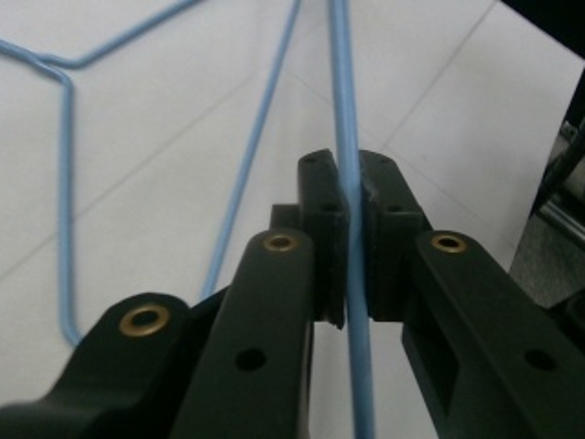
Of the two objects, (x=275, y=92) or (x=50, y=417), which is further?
(x=275, y=92)

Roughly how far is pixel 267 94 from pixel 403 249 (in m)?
0.184

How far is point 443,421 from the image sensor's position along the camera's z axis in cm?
6.9

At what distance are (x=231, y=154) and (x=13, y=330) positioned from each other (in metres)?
0.125

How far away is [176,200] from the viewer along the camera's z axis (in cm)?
20.2

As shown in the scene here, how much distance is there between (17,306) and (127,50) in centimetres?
14.9

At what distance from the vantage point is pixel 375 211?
0.294 ft

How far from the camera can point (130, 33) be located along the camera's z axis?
0.237 m

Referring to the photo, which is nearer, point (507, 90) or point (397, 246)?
point (397, 246)

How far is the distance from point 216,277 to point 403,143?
152 mm

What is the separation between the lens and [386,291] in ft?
0.299

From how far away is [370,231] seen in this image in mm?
92

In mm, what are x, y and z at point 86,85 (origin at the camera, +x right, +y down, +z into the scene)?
(-109, -71, 216)

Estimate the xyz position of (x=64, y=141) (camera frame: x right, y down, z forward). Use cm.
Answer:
(-11.0, -3.8, 19.8)

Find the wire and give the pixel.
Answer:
[346, 138]

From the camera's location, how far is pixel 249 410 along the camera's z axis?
47 mm

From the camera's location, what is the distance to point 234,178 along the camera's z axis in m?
0.216

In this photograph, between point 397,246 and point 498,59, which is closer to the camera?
point 397,246
